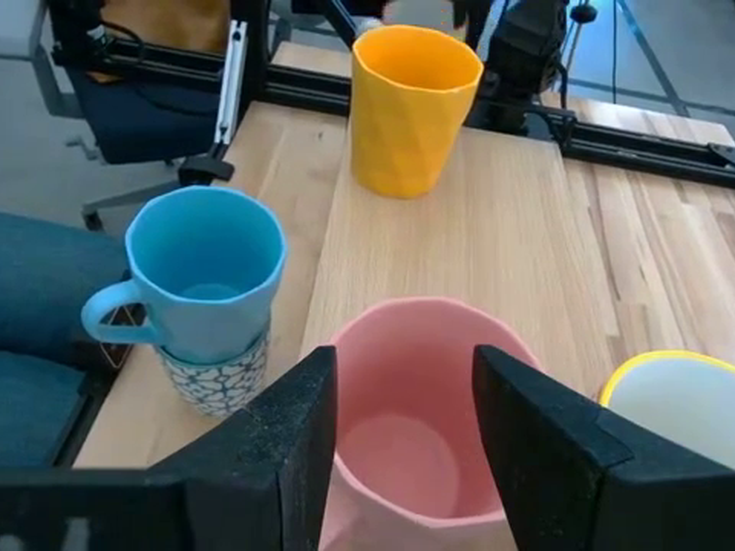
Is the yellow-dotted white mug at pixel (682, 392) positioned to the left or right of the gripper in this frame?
right
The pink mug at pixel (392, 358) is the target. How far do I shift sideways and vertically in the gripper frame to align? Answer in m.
0.004 m to the right and 0.055 m down
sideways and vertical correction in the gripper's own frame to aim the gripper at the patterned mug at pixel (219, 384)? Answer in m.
0.109 m to the left and 0.134 m down
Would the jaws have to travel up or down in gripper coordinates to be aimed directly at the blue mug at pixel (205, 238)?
down
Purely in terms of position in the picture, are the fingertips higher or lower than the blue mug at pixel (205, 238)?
lower
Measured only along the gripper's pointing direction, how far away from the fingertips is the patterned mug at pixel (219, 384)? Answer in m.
approximately 0.202 m
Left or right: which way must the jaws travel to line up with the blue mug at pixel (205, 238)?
left
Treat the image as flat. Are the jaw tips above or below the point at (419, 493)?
above
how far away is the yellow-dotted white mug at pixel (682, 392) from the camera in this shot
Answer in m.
approximately 0.191 m
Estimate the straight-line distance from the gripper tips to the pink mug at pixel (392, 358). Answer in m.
approximately 0.114 m
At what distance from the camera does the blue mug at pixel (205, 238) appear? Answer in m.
approximately 0.326 m
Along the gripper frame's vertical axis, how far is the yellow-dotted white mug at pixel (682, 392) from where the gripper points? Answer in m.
0.052 m down
